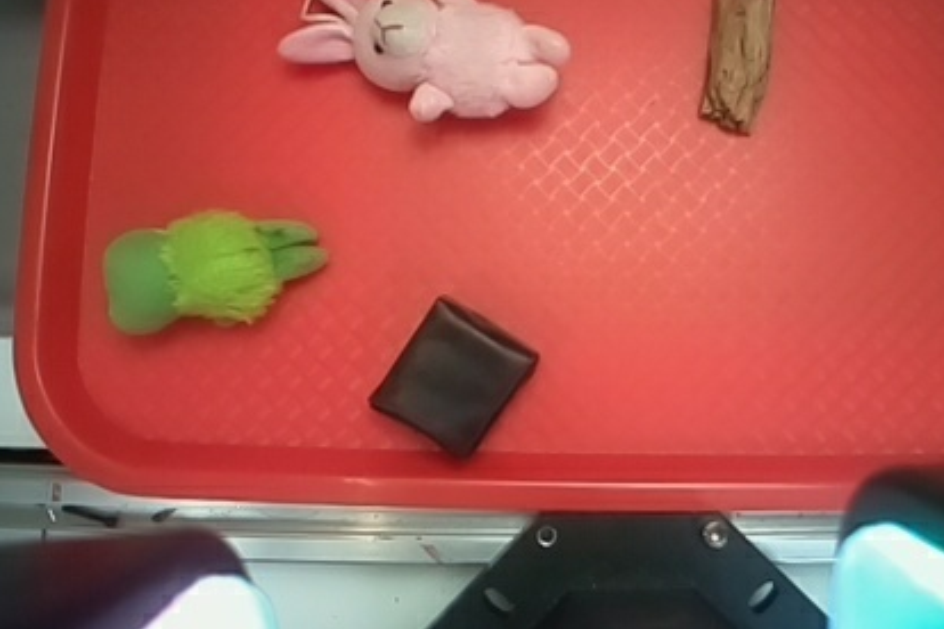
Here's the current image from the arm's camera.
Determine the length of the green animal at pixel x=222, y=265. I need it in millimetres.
77 mm.

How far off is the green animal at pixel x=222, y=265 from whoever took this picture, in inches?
10.1 in.

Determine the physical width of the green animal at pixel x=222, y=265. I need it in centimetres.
3.9 cm.

